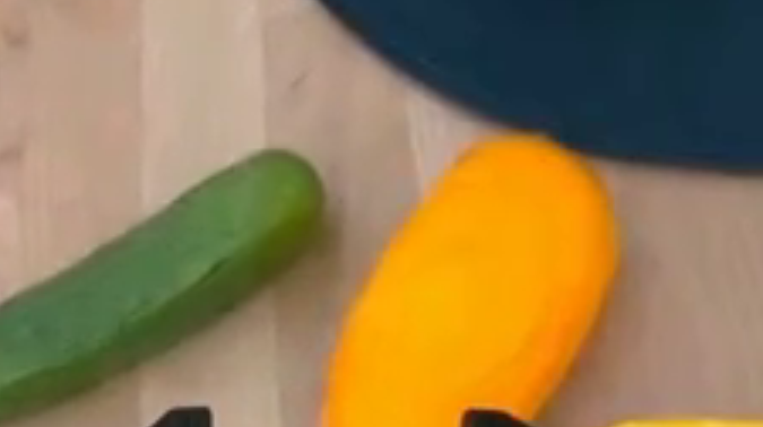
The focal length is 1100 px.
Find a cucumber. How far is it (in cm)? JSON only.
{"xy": [86, 323], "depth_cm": 32.8}
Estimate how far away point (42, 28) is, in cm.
41.7
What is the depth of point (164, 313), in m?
0.328
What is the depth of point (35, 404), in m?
0.341
